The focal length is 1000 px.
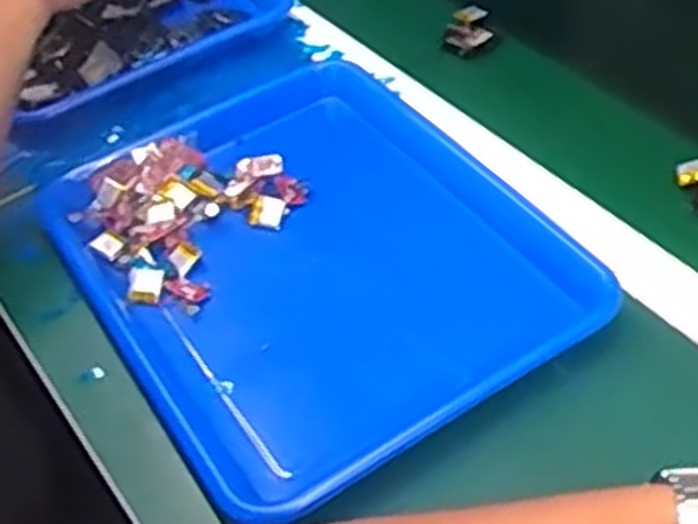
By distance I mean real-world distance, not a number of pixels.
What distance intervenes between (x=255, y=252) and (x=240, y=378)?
0.098m

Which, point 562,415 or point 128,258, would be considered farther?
point 128,258

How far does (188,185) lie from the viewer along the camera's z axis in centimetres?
67.1

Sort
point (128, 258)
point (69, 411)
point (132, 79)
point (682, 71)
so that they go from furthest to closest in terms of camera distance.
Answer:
point (682, 71) → point (132, 79) → point (128, 258) → point (69, 411)

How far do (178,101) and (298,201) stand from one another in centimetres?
16.5

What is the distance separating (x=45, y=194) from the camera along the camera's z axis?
68.6cm

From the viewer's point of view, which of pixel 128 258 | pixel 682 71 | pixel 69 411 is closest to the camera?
pixel 69 411

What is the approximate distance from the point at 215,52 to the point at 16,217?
20.7 centimetres

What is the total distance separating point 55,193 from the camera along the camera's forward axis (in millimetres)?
680

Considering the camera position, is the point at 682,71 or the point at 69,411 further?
the point at 682,71

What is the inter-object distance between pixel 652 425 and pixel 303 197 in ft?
0.875

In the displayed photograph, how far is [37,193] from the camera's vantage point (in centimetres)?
69.5

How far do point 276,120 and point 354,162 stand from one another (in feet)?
0.280

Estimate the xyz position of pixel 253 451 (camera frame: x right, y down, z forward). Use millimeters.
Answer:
(-50, 100, 544)

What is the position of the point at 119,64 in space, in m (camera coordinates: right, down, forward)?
(-0.174, -0.150, 0.782)

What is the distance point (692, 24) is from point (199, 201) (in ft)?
3.129

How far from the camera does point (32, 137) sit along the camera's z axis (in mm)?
745

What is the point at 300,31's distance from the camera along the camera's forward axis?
2.722ft

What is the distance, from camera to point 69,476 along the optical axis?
30.96 inches

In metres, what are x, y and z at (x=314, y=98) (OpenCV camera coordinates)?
(-0.025, -0.119, 0.736)

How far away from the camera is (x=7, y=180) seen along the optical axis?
29.01 inches

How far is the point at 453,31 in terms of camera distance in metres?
0.775

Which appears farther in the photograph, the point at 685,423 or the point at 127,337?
the point at 127,337
